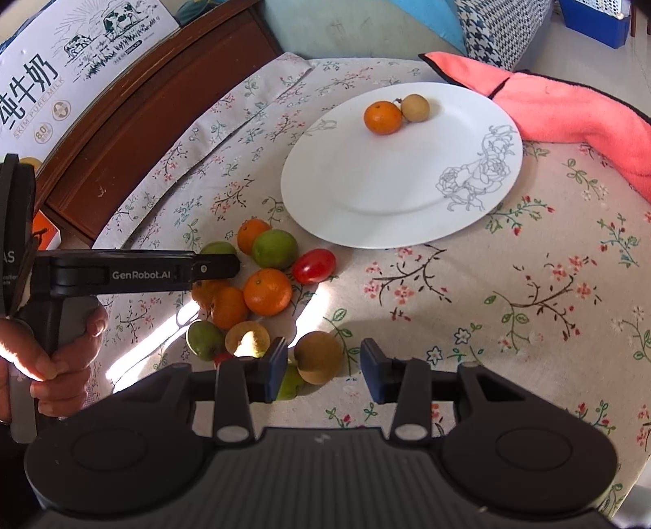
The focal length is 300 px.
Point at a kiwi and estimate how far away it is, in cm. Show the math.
Location: (317, 351)
Opposite edges: (312, 331), (325, 383)
Apparent size = sqrt((325 - 312)**2 + (383 - 331)**2) = 54 px
True size ~ 3.0 cm
Distance from the camera = focal length * true size / apparent size = 300 * 3.0 / 54 = 16.7 cm
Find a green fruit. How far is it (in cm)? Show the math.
Location: (274, 247)
Opposite edges: (252, 246), (298, 251)
Apparent size = sqrt((298 - 252)**2 + (251 - 246)**2) = 46 px
True size ~ 3.3 cm
Distance from the camera = focal length * true size / apparent size = 300 * 3.3 / 46 = 21.5 cm
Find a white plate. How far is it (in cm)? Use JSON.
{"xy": [356, 188], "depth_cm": 23.0}
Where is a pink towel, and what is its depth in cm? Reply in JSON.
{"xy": [548, 109], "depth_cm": 16.1}
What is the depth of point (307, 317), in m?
0.198
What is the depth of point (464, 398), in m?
0.071
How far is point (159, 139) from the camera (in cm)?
36.3
